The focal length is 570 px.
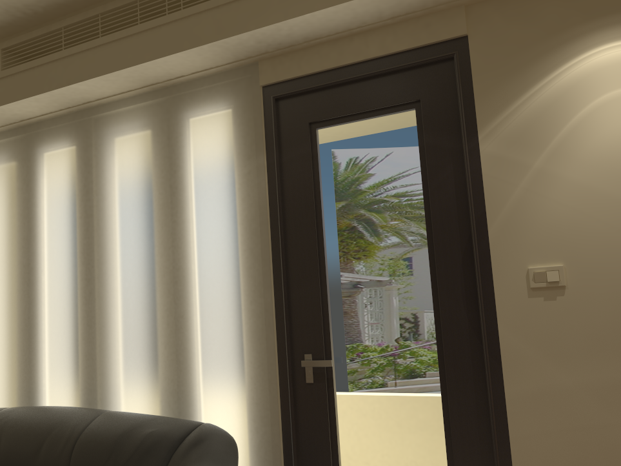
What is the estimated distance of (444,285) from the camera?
2417 mm

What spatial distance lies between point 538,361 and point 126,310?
2.08 meters

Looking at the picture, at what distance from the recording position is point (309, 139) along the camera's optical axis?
2.75 metres

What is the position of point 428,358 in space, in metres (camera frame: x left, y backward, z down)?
(-0.51, -2.46, 0.54)

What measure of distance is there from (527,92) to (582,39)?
277mm

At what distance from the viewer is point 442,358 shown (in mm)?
2415

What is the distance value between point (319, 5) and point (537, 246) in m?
1.33

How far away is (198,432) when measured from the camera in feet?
8.32

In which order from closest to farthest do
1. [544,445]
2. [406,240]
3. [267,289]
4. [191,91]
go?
1. [544,445]
2. [406,240]
3. [267,289]
4. [191,91]

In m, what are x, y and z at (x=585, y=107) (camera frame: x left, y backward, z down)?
(-1.06, -2.21, -0.48)

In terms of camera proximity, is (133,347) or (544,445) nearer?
(544,445)

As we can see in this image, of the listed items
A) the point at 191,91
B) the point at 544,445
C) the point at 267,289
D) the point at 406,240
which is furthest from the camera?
the point at 191,91

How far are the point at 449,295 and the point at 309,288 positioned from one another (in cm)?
65

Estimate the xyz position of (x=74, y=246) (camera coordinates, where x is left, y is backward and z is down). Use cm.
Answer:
(137, -330, 8)

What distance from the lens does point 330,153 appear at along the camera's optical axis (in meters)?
2.73

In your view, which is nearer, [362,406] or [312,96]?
[362,406]

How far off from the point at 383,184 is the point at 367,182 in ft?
0.25

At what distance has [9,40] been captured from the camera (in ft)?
10.6

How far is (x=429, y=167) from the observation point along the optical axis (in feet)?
8.15

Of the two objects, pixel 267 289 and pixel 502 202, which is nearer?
pixel 502 202

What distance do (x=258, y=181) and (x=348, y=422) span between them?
3.95ft

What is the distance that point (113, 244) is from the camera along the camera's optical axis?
3.17 m

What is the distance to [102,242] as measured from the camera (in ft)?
10.5
